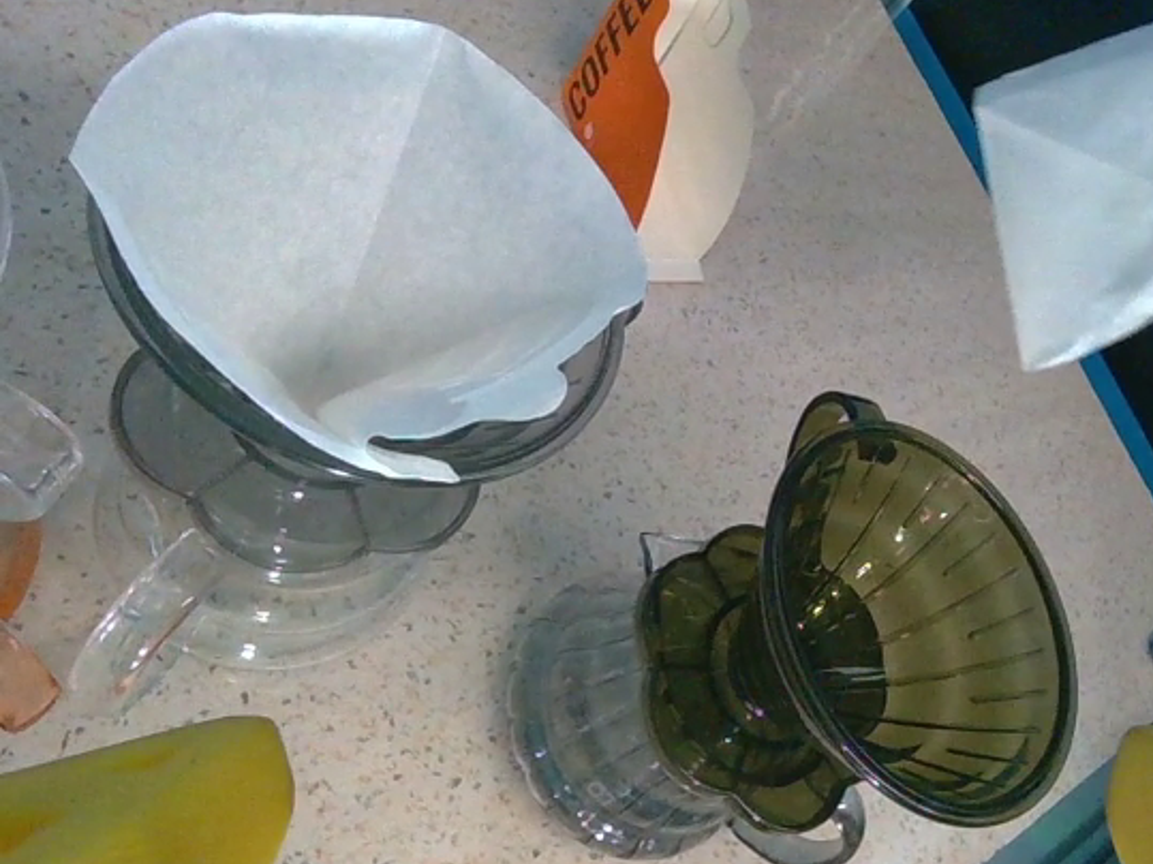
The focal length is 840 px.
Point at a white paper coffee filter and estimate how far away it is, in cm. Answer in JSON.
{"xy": [354, 212], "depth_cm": 19.7}
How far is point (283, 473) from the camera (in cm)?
20.1
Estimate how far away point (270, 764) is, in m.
0.091
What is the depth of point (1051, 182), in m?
0.297
